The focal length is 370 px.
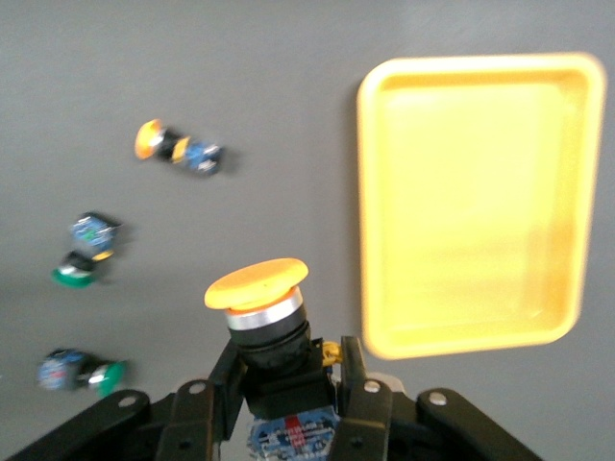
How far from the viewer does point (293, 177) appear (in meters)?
0.42

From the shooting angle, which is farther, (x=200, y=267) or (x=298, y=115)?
(x=200, y=267)

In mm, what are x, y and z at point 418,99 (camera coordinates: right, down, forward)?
(119, -146, 408)

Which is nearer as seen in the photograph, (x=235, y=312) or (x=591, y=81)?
(x=235, y=312)

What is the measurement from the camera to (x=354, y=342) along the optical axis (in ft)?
0.50

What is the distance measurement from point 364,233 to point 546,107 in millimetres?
255

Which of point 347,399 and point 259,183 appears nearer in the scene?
point 347,399

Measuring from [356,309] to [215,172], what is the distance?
234mm

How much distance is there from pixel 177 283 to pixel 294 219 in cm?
15.8

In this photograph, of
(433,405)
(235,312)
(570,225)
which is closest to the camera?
(433,405)

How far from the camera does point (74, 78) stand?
381 millimetres

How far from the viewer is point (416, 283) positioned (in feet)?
1.50

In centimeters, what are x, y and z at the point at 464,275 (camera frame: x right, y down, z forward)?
(19.1, 5.4, 46.0)

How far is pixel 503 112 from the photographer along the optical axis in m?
0.42

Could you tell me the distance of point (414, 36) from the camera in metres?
0.40

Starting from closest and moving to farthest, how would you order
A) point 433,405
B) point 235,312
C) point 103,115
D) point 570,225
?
1. point 433,405
2. point 235,312
3. point 103,115
4. point 570,225

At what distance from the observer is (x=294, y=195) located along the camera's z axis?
425 millimetres

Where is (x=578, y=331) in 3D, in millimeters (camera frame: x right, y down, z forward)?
(359, 134, 493)

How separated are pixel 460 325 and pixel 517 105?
27.2cm

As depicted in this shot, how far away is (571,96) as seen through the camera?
1.356ft

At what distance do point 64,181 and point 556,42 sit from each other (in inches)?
22.20

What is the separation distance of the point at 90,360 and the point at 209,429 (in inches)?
17.40

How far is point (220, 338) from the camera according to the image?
0.46m
